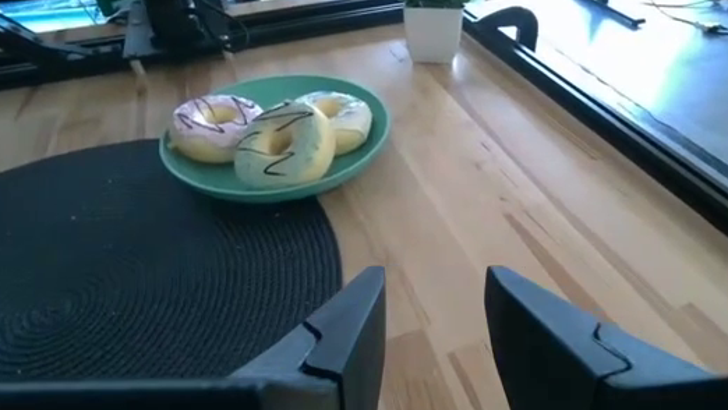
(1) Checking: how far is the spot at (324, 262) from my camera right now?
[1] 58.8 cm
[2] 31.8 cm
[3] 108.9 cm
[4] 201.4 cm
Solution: [2] 31.8 cm
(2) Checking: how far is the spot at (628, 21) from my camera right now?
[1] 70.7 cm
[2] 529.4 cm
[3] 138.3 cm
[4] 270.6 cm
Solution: [4] 270.6 cm
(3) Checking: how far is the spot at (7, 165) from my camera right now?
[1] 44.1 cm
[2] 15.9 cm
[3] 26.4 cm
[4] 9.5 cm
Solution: [1] 44.1 cm
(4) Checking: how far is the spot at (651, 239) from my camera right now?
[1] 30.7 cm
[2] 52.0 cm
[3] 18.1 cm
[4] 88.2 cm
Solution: [1] 30.7 cm
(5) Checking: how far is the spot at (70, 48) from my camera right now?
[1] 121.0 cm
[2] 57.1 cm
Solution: [2] 57.1 cm
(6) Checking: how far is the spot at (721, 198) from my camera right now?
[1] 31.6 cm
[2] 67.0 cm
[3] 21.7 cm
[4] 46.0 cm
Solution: [1] 31.6 cm
